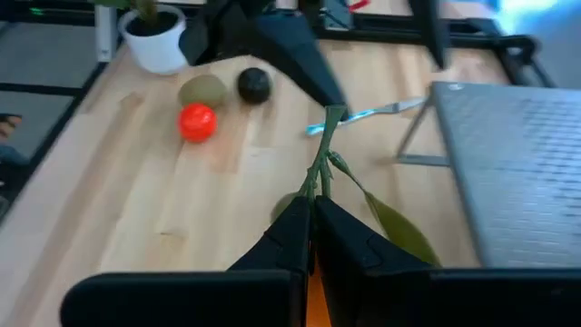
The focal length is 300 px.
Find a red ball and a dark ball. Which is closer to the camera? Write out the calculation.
Red ball: at (196, 123), depth ≈ 40.9 cm
Dark ball: at (252, 78), depth ≈ 45.1 cm
Compare the depths: 40.9 < 45.1
Answer: red ball
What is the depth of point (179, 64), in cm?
52.4
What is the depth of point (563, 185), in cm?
24.3
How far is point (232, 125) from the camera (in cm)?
45.4
